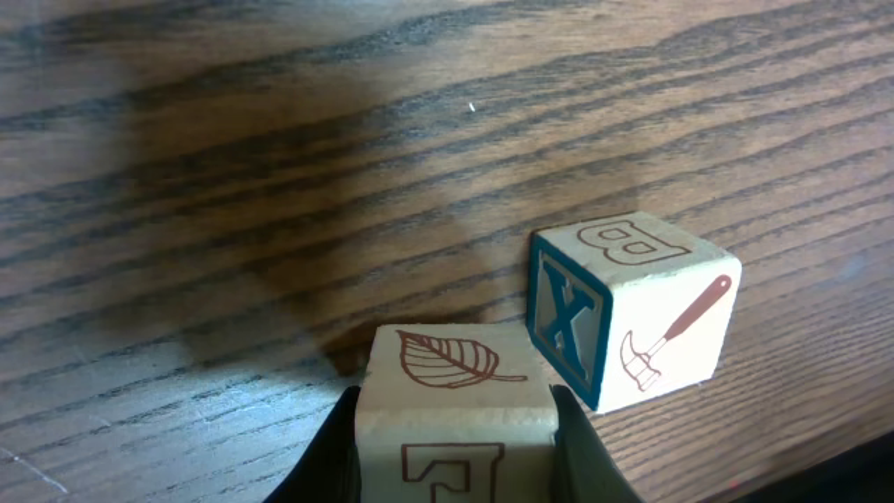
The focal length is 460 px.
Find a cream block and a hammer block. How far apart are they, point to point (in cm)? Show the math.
Cream block: pixel (457, 418), depth ≈ 7.7 cm
Hammer block: pixel (634, 284), depth ≈ 8.3 cm
Gap in the image plane ≈ 4.0 cm
Depth gap = 8.3 - 7.7 = 0.6 cm
Total distance = √(gap in the image plane² + depth gap²) = √(4.0² + 0.6²) = 4.0 cm
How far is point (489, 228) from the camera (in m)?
0.100
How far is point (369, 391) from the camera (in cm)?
8.2
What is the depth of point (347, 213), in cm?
8.7
